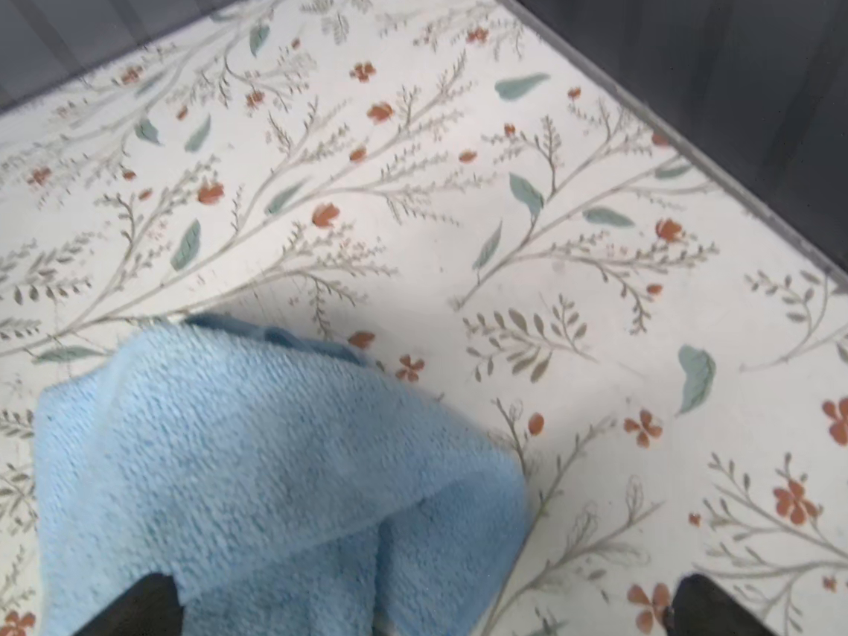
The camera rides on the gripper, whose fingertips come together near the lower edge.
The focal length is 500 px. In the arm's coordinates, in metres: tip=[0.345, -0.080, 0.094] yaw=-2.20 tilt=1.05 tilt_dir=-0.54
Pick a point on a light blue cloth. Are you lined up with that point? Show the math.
Light blue cloth: at (241, 464)
Spot straight below the gripper: (470, 632)
Offset right in the picture: about -0.063 m
Offset up in the picture: about 0.038 m
Picture right, in the arm's axes = (cos(yaw), sin(yaw)) = (cos(-2.20), sin(-2.20)) = (-0.589, -0.808)
Picture up, in the arm's axes = (-sin(yaw), cos(yaw)) = (0.808, -0.589)
Move = offset right * picture right + offset up * picture up = -0.063 * (-0.589, -0.808) + 0.038 * (0.808, -0.589) = (0.068, 0.029) m
Target = tip + move = (0.345, -0.080) + (0.068, 0.029) = (0.413, -0.051) m
Length of the move = sqrt(0.068^2 + 0.029^2) = 0.074 m
Lined up (within 0.02 m)? 0.074 >= 0.02, so no
